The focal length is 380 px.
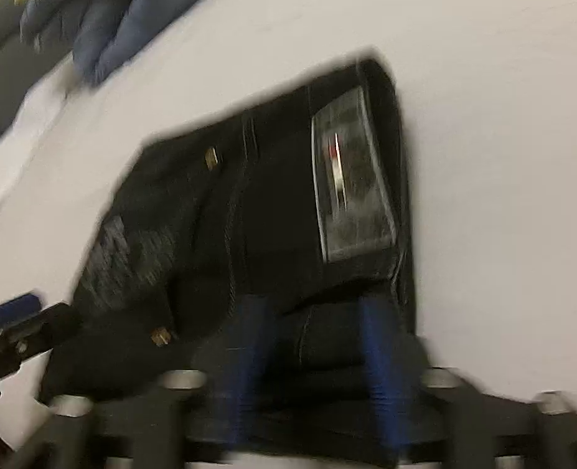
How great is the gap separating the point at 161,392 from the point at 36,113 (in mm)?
1582

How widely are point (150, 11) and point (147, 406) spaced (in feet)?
3.59

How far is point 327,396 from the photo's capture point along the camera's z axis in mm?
143

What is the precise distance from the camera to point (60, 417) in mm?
67

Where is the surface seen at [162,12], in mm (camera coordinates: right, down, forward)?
(-365, -606, 911)

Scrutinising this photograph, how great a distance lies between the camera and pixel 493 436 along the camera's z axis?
0.06m

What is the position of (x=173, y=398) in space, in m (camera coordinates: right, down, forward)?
(-0.025, 0.035, 0.076)

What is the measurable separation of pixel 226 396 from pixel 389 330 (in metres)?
0.04

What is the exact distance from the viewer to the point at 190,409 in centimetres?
7.5

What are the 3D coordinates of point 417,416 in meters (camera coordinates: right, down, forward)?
(0.026, 0.038, 0.070)

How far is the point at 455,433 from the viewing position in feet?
0.20

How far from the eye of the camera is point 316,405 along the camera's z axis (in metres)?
0.14

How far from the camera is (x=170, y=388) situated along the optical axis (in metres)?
0.08

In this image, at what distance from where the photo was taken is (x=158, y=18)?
917 mm

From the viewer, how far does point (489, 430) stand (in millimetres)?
61

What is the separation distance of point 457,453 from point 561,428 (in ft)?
0.08
